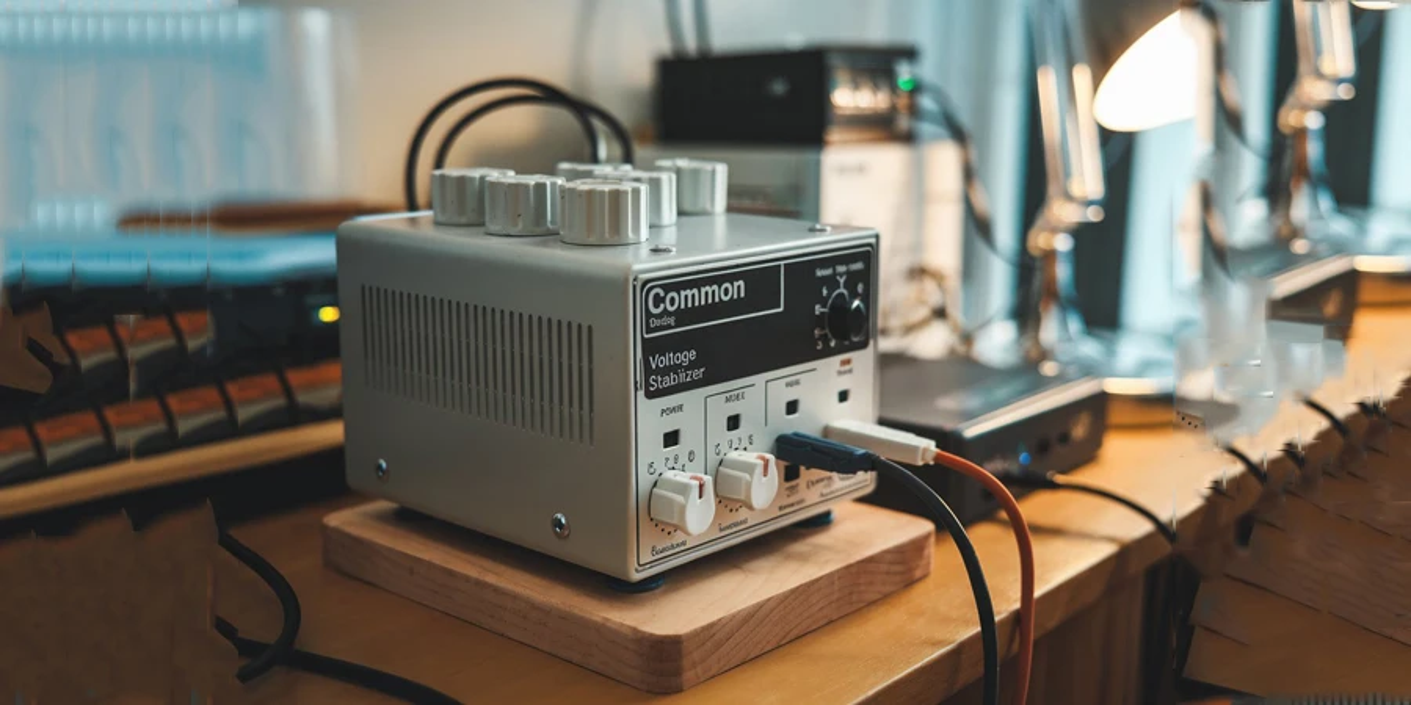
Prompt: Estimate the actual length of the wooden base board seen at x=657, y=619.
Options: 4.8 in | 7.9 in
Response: 7.9 in

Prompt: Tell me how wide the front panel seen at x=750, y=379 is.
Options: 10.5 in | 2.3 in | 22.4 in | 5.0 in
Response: 5.0 in

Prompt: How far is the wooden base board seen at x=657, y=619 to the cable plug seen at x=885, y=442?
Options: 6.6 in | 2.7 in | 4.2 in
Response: 4.2 in

